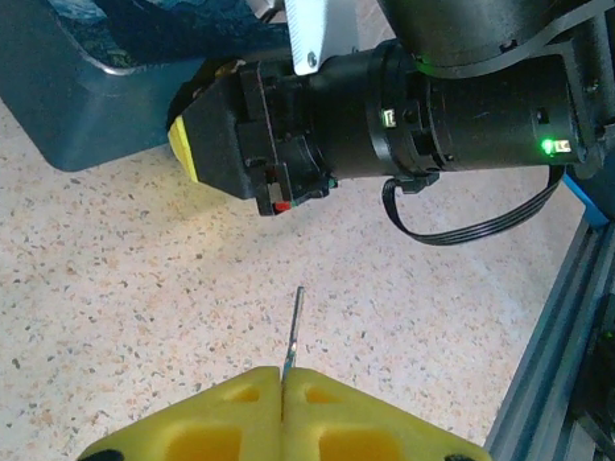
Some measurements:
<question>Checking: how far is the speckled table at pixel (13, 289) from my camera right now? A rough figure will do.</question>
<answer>around 8 inches</answer>
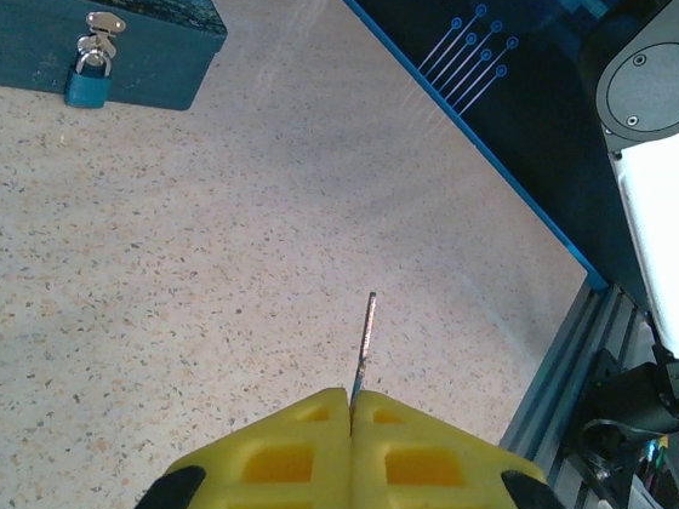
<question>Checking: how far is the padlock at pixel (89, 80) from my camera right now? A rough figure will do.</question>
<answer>around 13 inches</answer>
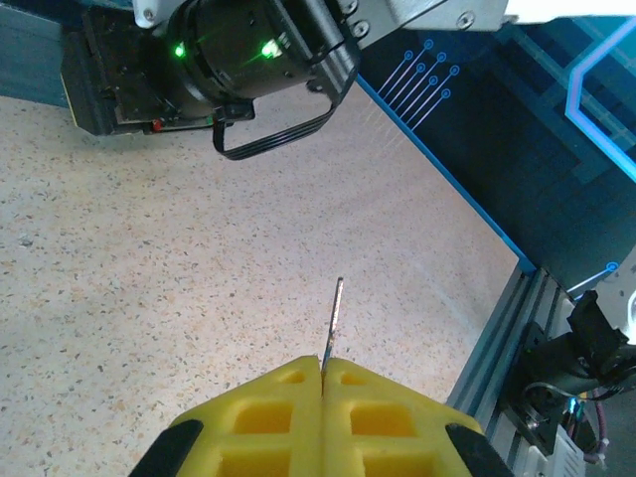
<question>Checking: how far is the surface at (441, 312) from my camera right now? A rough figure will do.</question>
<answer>around 18 inches</answer>
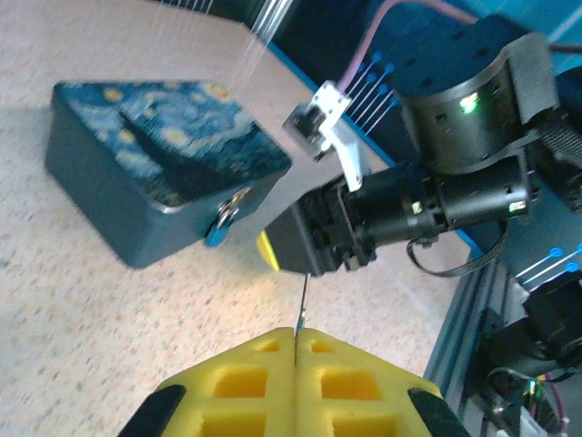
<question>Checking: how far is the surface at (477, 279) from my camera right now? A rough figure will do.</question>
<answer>around 24 inches</answer>
